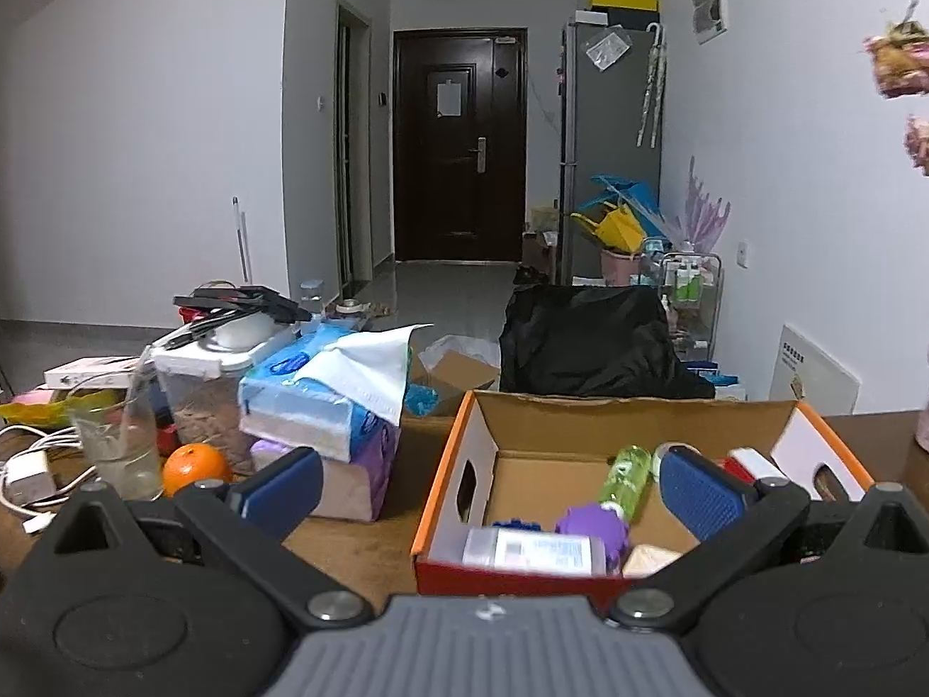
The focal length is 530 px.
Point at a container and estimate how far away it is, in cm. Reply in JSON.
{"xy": [119, 431], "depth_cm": 37.0}
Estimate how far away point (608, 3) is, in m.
2.689
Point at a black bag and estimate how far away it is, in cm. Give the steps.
Pixel: (580, 342)
Endpoints: (499, 341), (671, 342)
Apparent size = sqrt((671 - 499)**2 + (342 - 341)**2) = 172 px
Physical size ~ 50.2 cm
Depth = focal length * physical size / apparent size = 530 * 50.2 / 172 = 154.7 cm
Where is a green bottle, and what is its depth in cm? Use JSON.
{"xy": [623, 489], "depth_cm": 40.9}
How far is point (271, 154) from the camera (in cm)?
243.4
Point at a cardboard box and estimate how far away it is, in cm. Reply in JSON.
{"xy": [524, 456], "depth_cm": 50.2}
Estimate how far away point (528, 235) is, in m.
4.586
